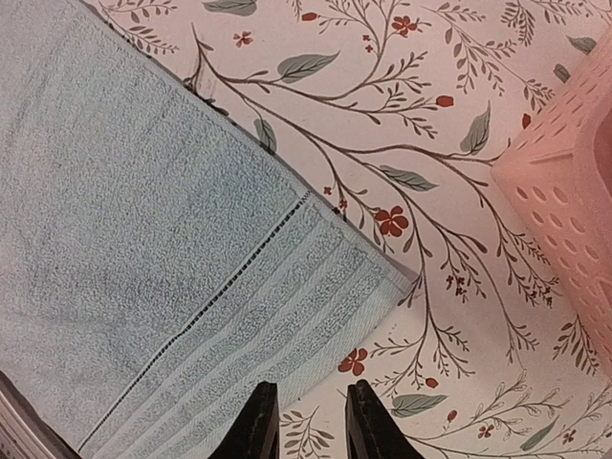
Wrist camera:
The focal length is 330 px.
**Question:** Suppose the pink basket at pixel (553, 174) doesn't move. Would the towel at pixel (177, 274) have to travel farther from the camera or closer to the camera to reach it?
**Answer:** Closer.

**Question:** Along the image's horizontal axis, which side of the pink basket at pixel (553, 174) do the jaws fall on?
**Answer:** Left.

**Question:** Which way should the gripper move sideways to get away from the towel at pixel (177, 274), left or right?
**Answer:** Right.

